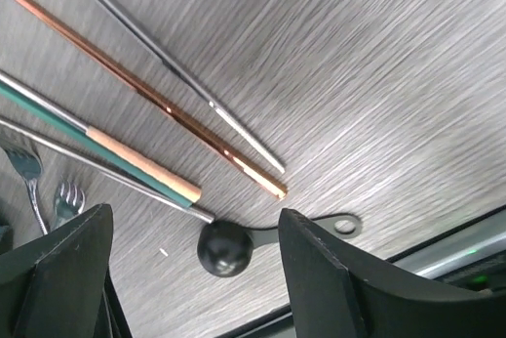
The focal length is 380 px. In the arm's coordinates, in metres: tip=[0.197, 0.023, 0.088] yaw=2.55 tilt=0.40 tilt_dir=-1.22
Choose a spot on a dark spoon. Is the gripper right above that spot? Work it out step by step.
Dark spoon: at (226, 244)
Spot straight below the gripper: (239, 129)
Error right in the picture ≈ 0.000 m
Error up in the picture ≈ -0.077 m
Picture right, in the arm's axes = (cos(yaw), sin(yaw)) = (cos(2.55), sin(2.55)) = (-0.830, 0.558)
Picture up, in the arm's axes = (-sin(yaw), cos(yaw)) = (-0.558, -0.830)
Move = error right · picture right + error up · picture up = 0.000 · (-0.830, 0.558) + (-0.077) · (-0.558, -0.830) = (0.043, 0.064) m
Goal = tip + move = (0.197, 0.023) + (0.043, 0.064) = (0.240, 0.087) m
Length of the move = √(0.043² + 0.064²) = 0.077 m
Lined up (within 0.02 m)? 0.077 ≥ 0.02, so no
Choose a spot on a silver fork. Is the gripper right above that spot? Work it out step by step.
Silver fork: at (68, 195)
Spot straight below the gripper: (239, 129)
Error right in the picture ≈ -0.125 m
Error up in the picture ≈ -0.080 m
Picture right, in the arm's axes = (cos(yaw), sin(yaw)) = (cos(2.55), sin(2.55)) = (-0.830, 0.558)
Picture up, in the arm's axes = (-sin(yaw), cos(yaw)) = (-0.558, -0.830)
Move = error right · picture right + error up · picture up = -0.125 · (-0.830, 0.558) + (-0.080) · (-0.558, -0.830) = (0.148, -0.003) m
Goal = tip + move = (0.197, 0.023) + (0.148, -0.003) = (0.345, 0.020) m
Length of the move = √(0.148² + (-0.003)²) = 0.148 m
Lined up (within 0.02 m)? 0.148 ≥ 0.02, so no
